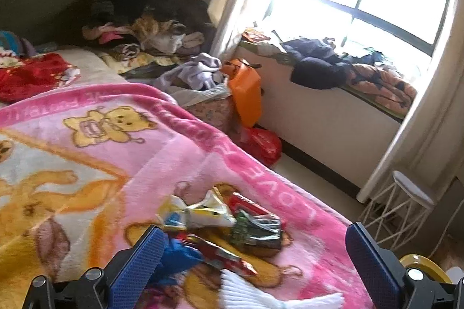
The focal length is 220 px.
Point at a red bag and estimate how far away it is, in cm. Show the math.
Location: (263, 145)
Endpoints: (242, 129), (280, 156)
Span in pixels = √((280 - 242)² + (156 - 129)²) = 47 px
Actual span ≈ 33.6 cm
Distance = focal length × actual span / span in pixels = 220 × 33.6 / 47 = 157.3 cm
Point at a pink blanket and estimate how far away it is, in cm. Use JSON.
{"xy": [61, 171], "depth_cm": 26.1}
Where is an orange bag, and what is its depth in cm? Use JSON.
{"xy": [244, 79], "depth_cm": 140.2}
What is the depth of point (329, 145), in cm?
153.8
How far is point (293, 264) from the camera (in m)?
0.287
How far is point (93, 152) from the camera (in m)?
0.327
